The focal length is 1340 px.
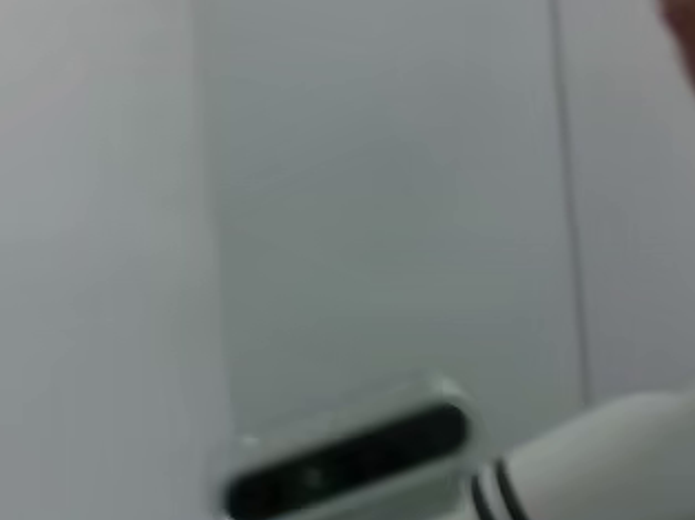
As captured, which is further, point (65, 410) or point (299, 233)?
point (299, 233)

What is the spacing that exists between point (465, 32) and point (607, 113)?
0.551 feet

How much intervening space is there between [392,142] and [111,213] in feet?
1.633

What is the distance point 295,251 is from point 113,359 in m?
0.446

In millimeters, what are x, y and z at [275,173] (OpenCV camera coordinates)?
(-67, -81, 1272)

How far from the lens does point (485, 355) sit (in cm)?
136.8

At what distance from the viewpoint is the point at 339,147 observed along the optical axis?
1292 mm

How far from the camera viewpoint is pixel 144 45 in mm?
874

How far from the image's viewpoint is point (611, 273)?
1.380 meters

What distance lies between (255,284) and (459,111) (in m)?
0.263

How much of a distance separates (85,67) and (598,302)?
685 millimetres

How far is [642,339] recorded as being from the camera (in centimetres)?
138.5

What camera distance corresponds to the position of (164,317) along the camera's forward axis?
86.3cm

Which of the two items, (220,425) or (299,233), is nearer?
(220,425)

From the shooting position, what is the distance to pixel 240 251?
1.252 m

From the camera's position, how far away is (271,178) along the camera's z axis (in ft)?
4.165

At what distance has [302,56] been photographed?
1.284m

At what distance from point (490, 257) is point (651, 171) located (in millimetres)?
188

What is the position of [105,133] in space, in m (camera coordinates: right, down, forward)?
(-0.155, -0.081, 0.861)

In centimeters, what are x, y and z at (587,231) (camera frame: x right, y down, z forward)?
(23.7, -2.8, 138.2)
